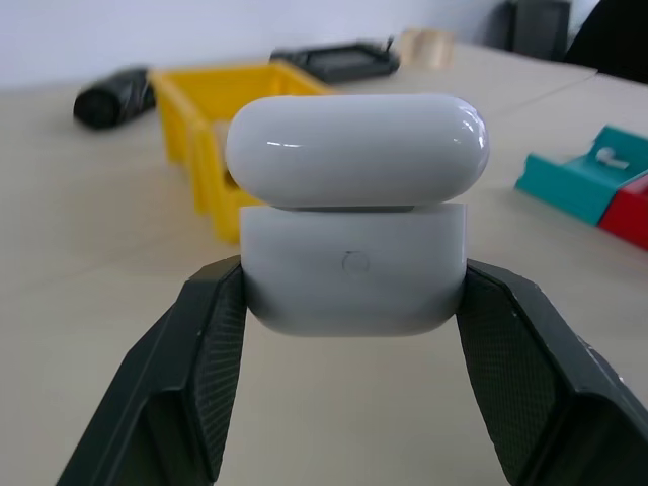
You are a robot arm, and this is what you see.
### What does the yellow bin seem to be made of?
Plastic

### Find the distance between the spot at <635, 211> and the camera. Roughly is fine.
13 in

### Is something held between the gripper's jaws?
Yes, a glossy object.

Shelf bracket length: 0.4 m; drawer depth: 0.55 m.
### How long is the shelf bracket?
The shelf bracket is 0.4 m long.

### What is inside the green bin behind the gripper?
The bin behind the gripper is yellow, not green.

